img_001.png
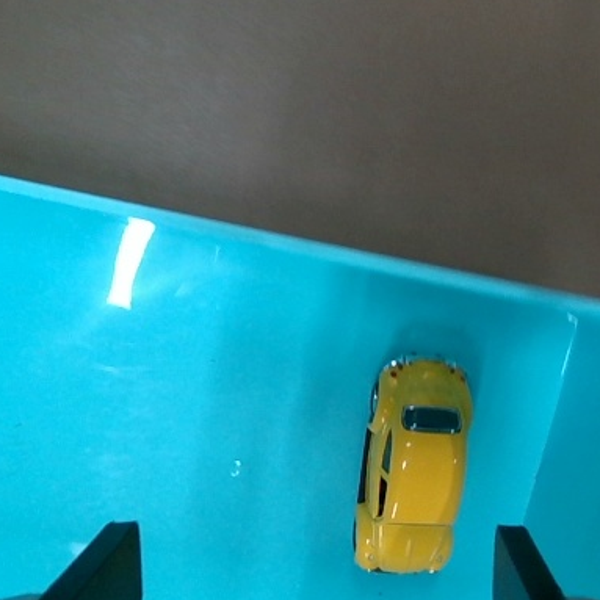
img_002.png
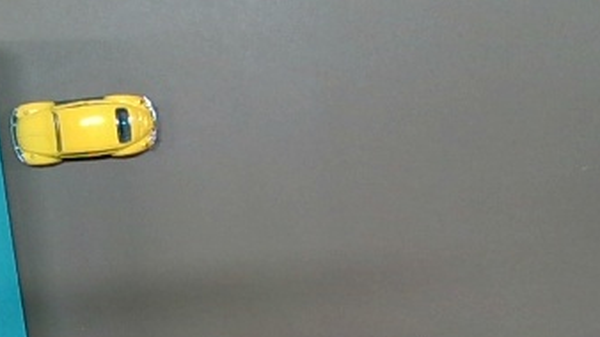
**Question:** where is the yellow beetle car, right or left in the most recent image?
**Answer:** left

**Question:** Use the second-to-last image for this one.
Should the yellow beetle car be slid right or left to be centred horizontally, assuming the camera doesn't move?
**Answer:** left

